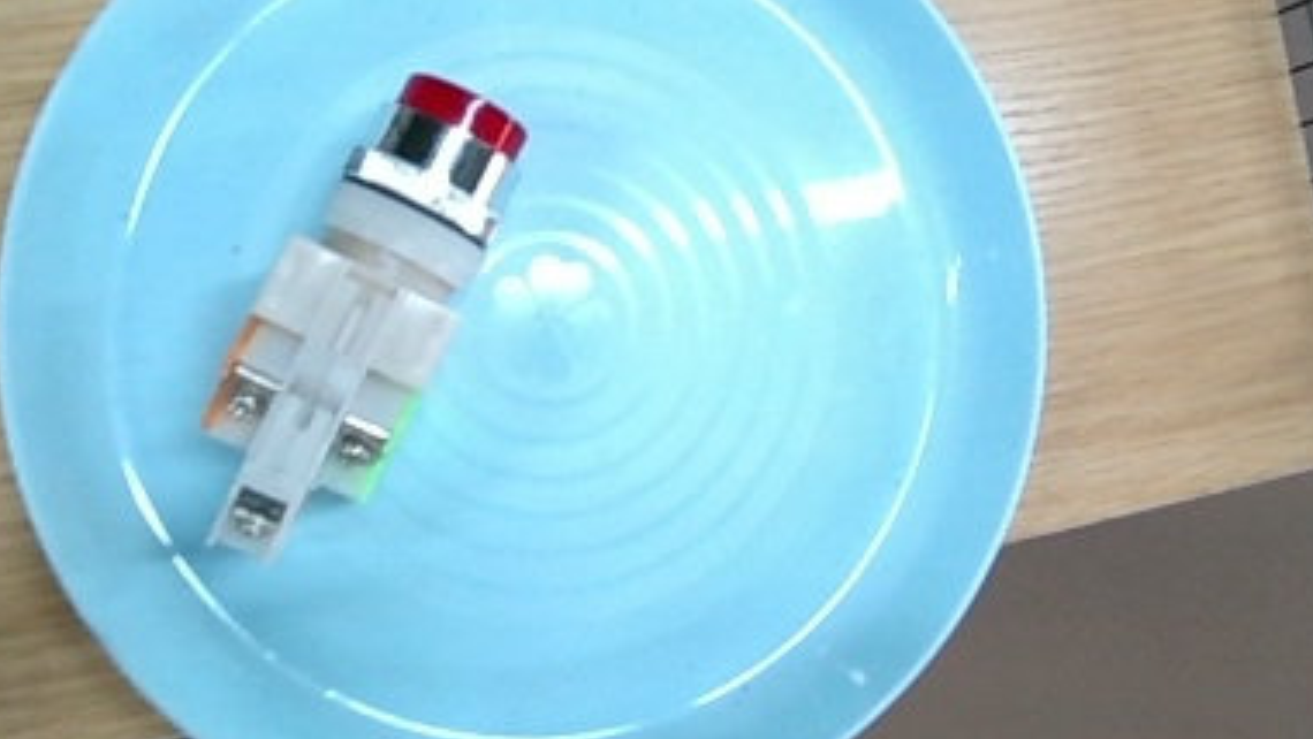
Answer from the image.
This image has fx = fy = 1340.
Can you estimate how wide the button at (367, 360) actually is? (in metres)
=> 0.029m
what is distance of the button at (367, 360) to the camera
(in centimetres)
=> 20.7cm
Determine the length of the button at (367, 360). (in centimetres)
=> 8.2cm
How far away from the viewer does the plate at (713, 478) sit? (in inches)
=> 10.0in
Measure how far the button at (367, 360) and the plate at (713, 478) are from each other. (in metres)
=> 0.077m
